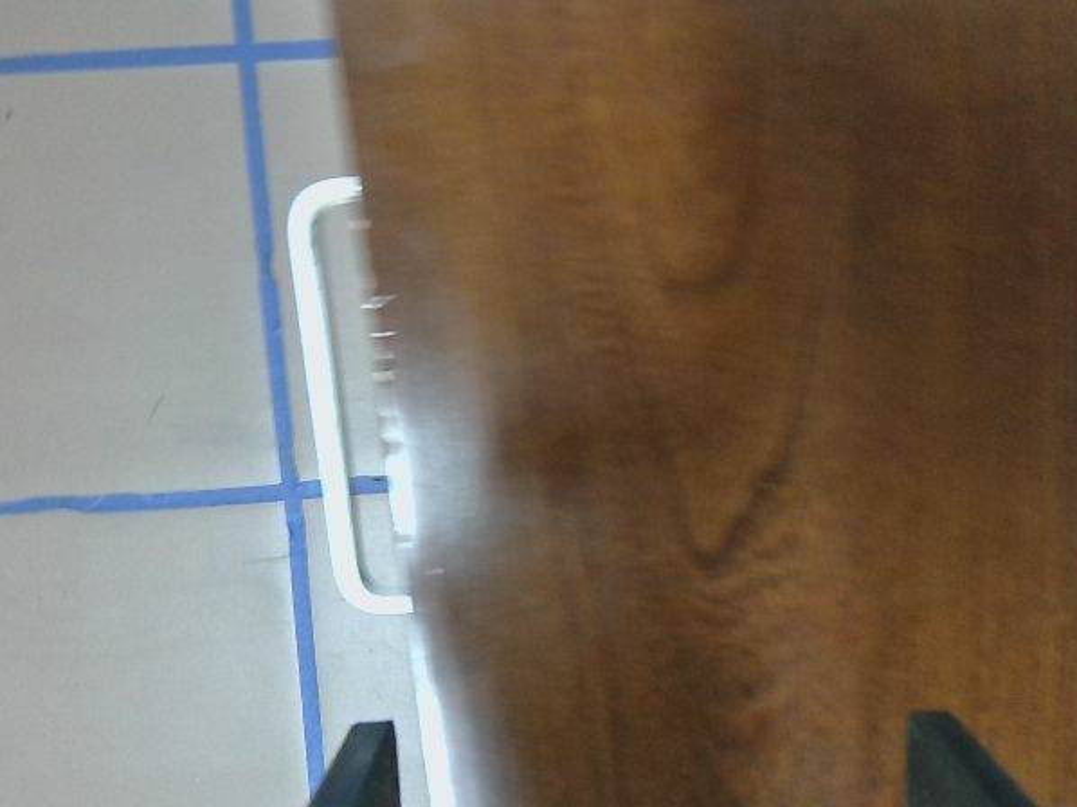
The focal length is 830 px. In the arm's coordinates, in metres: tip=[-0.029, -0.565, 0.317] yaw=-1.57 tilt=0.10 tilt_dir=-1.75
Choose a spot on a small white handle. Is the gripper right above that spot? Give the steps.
Small white handle: pixel (317, 364)
Going straight down, the gripper lands at: (585, 572)
Error right in the picture ≈ -0.124 m
Error up in the picture ≈ 0.060 m
Picture right, in the arm's axes = (cos(yaw), sin(yaw)) = (cos(-1.57), sin(-1.57)) = (0.001, -1.000)
Picture up, in the arm's axes = (-sin(yaw), cos(yaw)) = (1.000, 0.001)
Move = error right × picture right + error up × picture up = -0.124 × (0.001, -1.000) + 0.060 × (1.000, 0.001) = (0.060, 0.124) m
Goal = tip + move = (-0.029, -0.565) + (0.060, 0.124) = (0.031, -0.441) m
Length of the move = √(0.060² + 0.124²) = 0.138 m
Lined up (within 0.02 m)? 0.138 ≥ 0.02, so no
